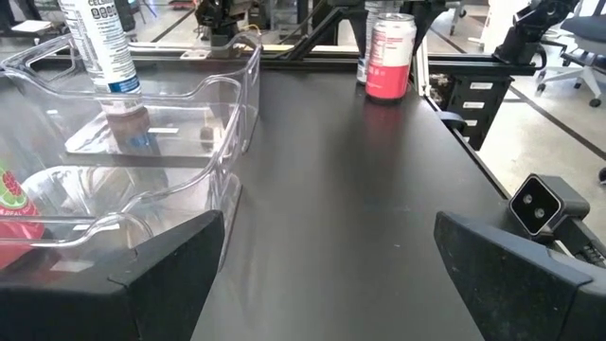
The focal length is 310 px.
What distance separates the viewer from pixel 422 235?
11.40 inches

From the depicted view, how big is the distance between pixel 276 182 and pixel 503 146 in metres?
2.06

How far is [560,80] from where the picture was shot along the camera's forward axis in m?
2.89

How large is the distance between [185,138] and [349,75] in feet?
1.17

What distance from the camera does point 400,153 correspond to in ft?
1.30

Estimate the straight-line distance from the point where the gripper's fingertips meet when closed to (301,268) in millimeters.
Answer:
162

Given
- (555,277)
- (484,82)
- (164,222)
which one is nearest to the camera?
(555,277)

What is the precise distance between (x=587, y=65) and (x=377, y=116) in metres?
3.46

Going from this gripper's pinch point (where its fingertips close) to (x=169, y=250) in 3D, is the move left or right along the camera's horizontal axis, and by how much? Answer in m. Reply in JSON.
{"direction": "left", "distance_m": 0.042}

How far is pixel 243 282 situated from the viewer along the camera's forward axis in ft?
0.81

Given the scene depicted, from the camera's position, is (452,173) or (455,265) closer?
(455,265)

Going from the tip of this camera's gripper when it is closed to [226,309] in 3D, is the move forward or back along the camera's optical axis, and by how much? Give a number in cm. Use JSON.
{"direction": "forward", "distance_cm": 11.9}

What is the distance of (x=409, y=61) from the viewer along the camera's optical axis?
0.48 metres

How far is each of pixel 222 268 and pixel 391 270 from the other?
0.468ft

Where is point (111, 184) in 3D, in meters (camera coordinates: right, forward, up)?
(-0.216, 0.337, -0.012)

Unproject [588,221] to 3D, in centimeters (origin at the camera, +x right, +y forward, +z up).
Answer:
(133.9, 143.7, -22.7)

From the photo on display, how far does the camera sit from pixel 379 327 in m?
0.22

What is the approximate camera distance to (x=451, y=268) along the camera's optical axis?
3.86 inches

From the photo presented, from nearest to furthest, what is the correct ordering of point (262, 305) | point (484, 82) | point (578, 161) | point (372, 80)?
point (262, 305), point (372, 80), point (484, 82), point (578, 161)

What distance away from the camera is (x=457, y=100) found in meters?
0.65

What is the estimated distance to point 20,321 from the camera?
0.04m

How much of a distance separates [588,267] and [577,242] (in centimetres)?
25.3

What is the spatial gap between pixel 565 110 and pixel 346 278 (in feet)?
9.77

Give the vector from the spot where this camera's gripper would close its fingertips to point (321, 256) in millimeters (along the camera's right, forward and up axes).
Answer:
(4, 159, -53)

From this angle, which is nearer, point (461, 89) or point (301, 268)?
point (301, 268)

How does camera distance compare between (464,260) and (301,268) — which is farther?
(301,268)

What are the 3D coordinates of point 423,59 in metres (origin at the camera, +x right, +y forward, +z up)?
(0.215, 0.556, 0.208)
